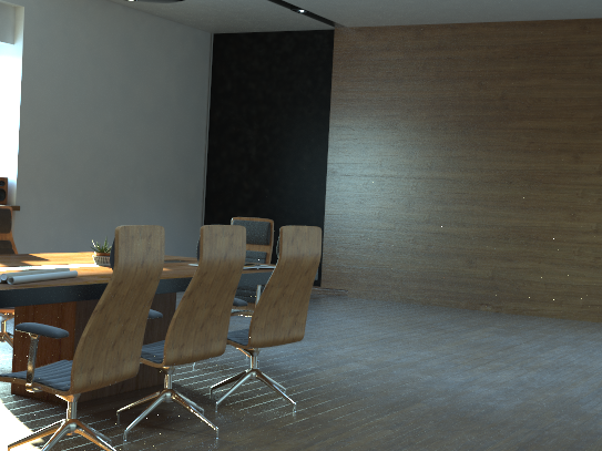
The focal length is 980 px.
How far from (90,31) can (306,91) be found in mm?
3124

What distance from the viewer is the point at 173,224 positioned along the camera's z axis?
14.2 metres

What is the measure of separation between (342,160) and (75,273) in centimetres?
851

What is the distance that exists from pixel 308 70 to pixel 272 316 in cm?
848

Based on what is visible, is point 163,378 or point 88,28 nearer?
point 163,378

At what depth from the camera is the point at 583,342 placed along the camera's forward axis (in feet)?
32.1

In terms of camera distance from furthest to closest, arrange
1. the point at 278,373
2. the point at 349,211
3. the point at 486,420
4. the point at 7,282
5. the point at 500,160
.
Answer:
1. the point at 349,211
2. the point at 500,160
3. the point at 278,373
4. the point at 486,420
5. the point at 7,282

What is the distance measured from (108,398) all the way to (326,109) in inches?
327

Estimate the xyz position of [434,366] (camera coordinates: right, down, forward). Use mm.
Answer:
(1077, 1138, 7885)

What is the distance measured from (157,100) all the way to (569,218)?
582 centimetres

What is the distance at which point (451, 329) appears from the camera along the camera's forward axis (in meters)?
10.4

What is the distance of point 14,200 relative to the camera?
11.6m

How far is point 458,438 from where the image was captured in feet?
17.8

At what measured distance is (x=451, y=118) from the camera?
1276cm

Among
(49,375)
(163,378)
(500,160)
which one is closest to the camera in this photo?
(49,375)

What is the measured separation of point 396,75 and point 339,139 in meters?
1.18

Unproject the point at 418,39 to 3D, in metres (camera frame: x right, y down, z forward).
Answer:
(1.56, -2.47, 12.99)

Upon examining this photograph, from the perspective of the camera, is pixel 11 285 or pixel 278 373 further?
pixel 278 373

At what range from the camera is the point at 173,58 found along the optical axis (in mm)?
13995

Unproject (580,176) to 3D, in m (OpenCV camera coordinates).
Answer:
(3.44, -0.60, 11.92)

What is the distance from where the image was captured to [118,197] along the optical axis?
13.1 metres

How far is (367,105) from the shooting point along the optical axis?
1336cm

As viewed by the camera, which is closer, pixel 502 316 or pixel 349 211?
pixel 502 316
